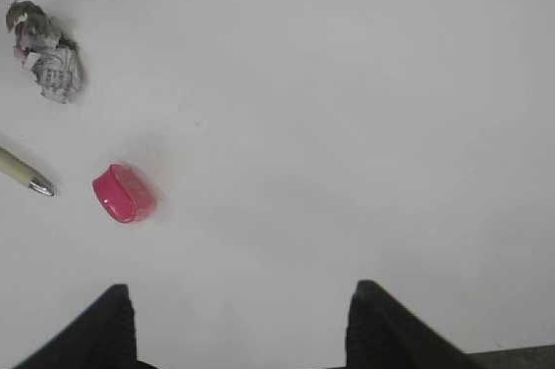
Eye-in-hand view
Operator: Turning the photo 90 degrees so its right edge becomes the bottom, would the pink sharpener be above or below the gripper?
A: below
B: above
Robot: B
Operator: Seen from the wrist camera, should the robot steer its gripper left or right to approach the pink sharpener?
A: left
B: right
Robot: A
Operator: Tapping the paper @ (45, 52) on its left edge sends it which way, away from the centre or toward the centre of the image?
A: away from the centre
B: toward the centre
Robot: B
